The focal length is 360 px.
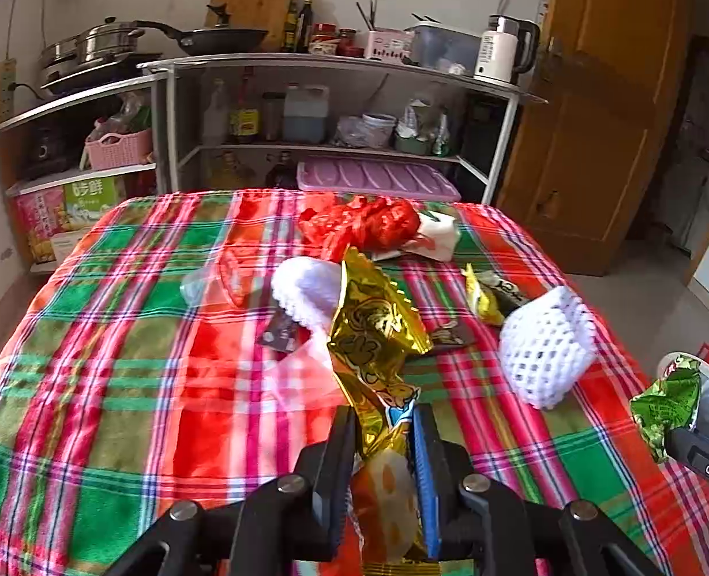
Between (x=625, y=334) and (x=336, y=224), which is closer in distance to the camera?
(x=336, y=224)

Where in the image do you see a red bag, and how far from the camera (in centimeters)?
[364, 224], 31.5 centimeters

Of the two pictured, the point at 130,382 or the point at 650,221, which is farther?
the point at 650,221

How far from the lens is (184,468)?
15.7 centimetres

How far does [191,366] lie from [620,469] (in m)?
0.302

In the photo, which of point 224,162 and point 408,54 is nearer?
point 408,54

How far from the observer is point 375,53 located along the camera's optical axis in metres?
0.941

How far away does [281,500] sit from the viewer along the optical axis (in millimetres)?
65

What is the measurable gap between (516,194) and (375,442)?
4.347 ft

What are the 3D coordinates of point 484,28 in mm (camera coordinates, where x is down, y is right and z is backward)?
(-939, 430, -952)

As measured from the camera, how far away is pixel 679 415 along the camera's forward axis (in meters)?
0.124

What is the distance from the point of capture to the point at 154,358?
0.214 metres

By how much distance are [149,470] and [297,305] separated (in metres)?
0.132

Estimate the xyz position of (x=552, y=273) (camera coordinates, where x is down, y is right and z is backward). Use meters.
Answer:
(-0.022, 0.232, -0.374)

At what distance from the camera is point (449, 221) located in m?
0.354

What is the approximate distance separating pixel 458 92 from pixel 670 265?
225.8cm

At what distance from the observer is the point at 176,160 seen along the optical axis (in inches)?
35.81

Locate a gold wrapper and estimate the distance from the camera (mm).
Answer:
(372, 342), 125 mm

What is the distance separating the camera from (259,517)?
59mm
